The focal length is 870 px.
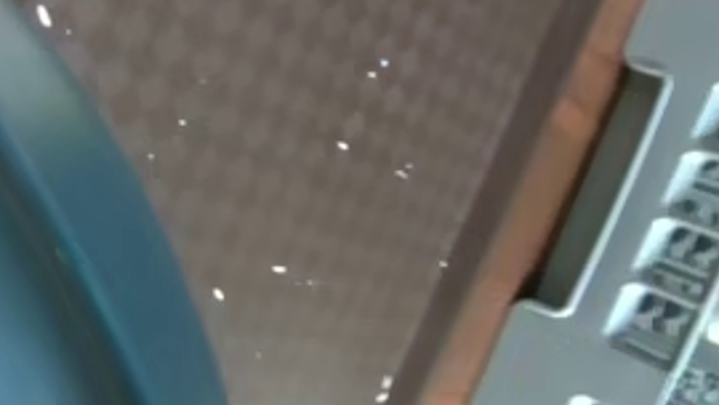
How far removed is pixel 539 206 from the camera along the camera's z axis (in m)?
0.532

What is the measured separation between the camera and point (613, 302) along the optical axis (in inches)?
19.91

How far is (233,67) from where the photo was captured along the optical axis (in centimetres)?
33.1

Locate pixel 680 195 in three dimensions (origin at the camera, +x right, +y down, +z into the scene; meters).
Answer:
(0.172, -0.003, 0.503)

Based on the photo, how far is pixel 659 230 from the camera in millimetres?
502

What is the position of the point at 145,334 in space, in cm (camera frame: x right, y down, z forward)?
(-1.7, 1.1, 6.7)

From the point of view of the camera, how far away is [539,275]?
55.4 cm

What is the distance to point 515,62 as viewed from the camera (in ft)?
1.512

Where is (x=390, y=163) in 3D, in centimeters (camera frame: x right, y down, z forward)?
(1.2, -1.8, 41.7)

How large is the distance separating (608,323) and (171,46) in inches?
12.22

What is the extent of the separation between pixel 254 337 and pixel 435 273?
0.407 ft

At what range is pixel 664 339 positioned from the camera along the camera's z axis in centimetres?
49.1

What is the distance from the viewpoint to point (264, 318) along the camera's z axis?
0.390 metres

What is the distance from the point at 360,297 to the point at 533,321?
141 millimetres

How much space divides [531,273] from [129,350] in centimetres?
49.8

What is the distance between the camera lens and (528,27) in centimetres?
45.9
